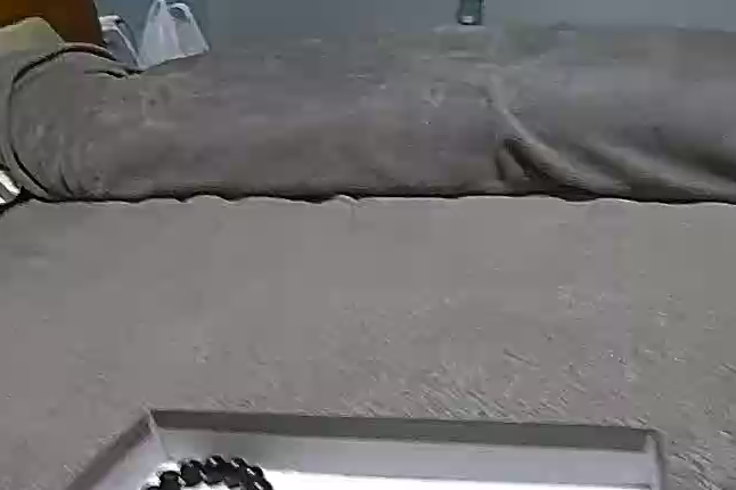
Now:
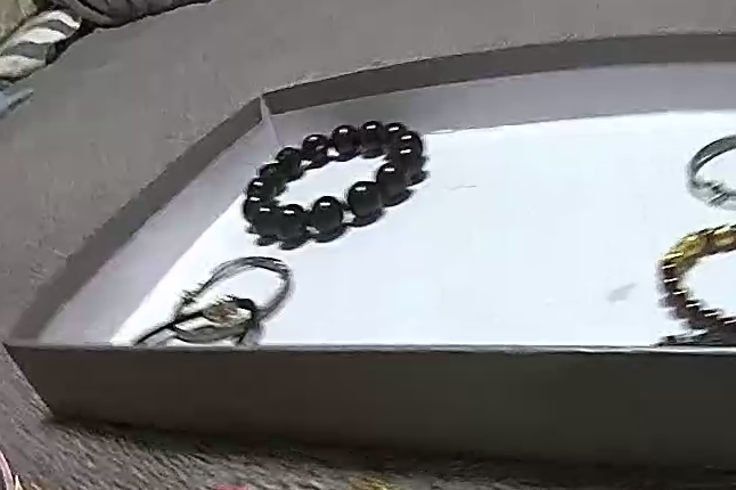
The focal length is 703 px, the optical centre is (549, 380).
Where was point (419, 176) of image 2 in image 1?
out of view
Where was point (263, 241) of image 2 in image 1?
out of view
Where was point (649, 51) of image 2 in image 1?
[459, 432]
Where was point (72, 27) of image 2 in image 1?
[11, 193]
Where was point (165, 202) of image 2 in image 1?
out of view
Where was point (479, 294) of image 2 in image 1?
out of view
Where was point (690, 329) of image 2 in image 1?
out of view
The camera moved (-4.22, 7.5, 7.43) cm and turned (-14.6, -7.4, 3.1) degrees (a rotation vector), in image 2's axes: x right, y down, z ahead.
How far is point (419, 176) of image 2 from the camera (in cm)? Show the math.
Match in image 1: out of view, so can't triangulate
Depth by eye ≈ 27.6 cm
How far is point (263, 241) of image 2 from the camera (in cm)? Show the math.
Match in image 1: out of view, so can't triangulate
Depth by eye ≈ 26.5 cm
